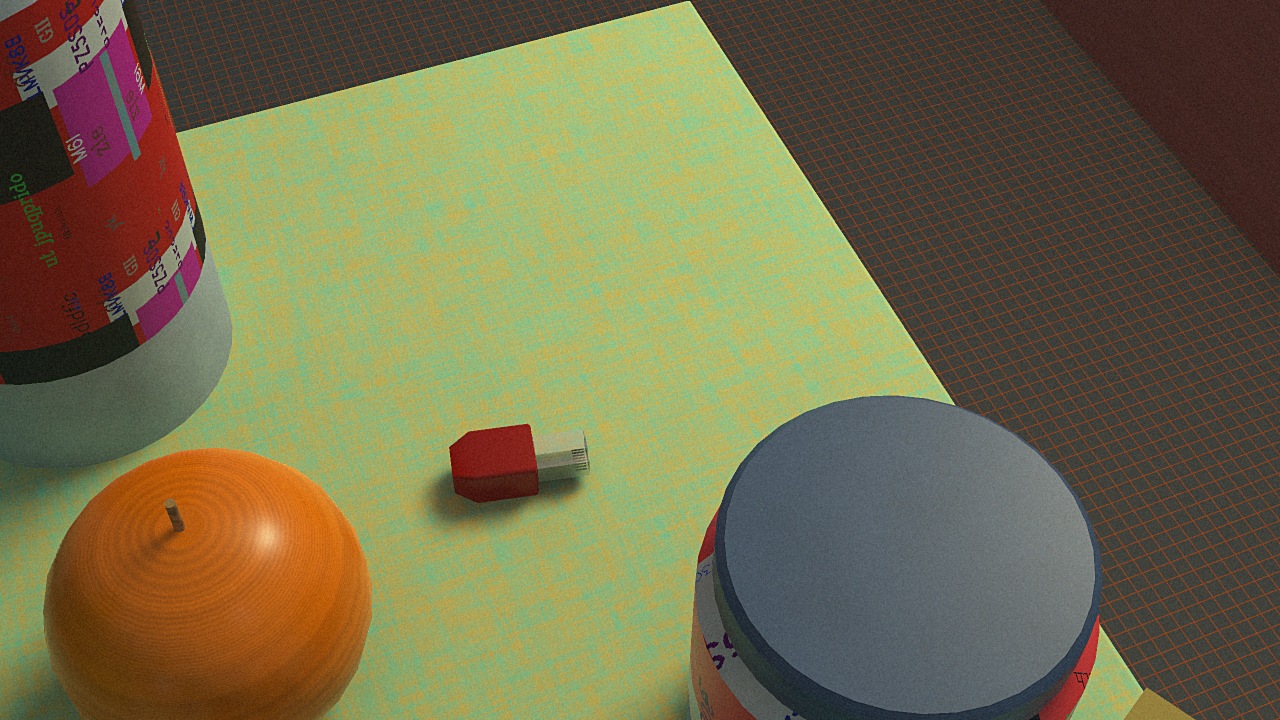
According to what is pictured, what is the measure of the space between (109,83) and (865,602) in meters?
0.216

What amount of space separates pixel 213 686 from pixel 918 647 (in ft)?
0.514

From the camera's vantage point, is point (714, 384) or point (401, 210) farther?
point (401, 210)

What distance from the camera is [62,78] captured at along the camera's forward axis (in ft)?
1.201

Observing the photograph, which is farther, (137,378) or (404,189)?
(404,189)

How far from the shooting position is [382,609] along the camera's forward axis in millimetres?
432

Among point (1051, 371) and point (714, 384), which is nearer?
point (714, 384)

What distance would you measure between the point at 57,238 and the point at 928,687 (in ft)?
0.775

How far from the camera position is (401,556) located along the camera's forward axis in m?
0.442

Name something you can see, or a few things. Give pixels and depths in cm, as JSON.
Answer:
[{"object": "plug", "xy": [514, 461], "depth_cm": 44.6}]

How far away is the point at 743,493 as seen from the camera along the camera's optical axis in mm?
341

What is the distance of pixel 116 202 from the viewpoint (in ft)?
1.315

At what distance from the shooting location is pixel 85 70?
1.218ft

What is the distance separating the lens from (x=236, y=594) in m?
0.358

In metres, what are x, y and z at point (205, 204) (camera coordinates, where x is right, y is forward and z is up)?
(-0.143, 0.525, 0.051)

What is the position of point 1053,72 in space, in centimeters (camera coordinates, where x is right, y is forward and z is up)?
(50.0, 192.4, 34.8)

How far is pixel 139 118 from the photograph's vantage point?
399 millimetres

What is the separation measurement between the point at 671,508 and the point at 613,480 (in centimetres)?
1.9
